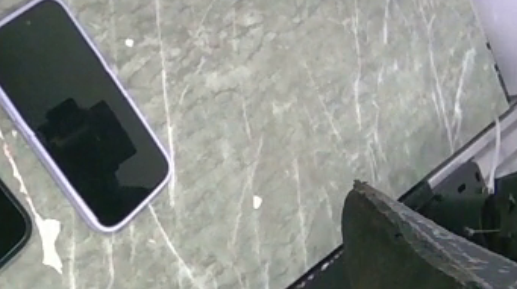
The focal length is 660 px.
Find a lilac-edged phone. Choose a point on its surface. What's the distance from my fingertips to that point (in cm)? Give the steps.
Where the fingertips would meet: at (156, 191), depth ≈ 14.9 cm
Lilac-edged phone: at (49, 76), depth ≈ 41.7 cm
Ahead = object depth - fingertip depth = 41.7 - 14.9 = 26.8 cm
Right of the fingertips ≈ -7.9 cm
Down from the fingertips ≈ -4.2 cm
Total distance = √(ahead² + right² + down²) = √(26.8² + (-7.9)² + (-4.2)²) = 28.3 cm
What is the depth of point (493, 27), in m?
0.814
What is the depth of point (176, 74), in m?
0.494
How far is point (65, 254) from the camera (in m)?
0.414
